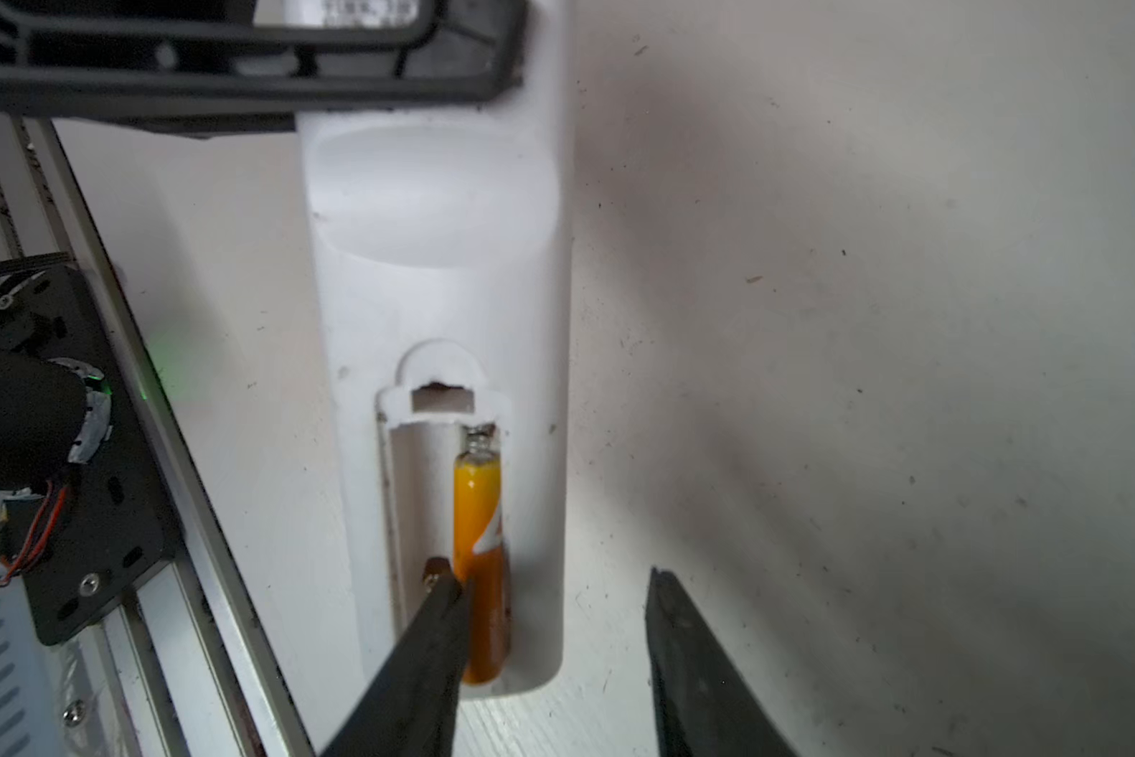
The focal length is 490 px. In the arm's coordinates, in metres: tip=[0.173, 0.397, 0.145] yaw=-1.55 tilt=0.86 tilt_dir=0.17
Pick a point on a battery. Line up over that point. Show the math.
Battery: pixel (478, 543)
Where the gripper would land: (558, 588)
Gap right in the image ≈ -0.015 m
Gap up in the image ≈ 0.009 m
Image right, in the arm's axes = (cos(yaw), sin(yaw)) = (cos(-1.55), sin(-1.55)) = (0.021, -1.000)
Image up, in the arm's axes = (-sin(yaw), cos(yaw)) = (1.000, 0.021)
Move = gap right × image right + gap up × image up = -0.015 × (0.021, -1.000) + 0.009 × (1.000, 0.021) = (0.009, 0.015) m
Target = tip + move = (0.173, 0.397) + (0.009, 0.015) = (0.182, 0.412) m
Distance to move = √(0.009² + 0.015²) = 0.017 m
Already lined up (within 0.02 m)? 0.017 < 0.02, so yes
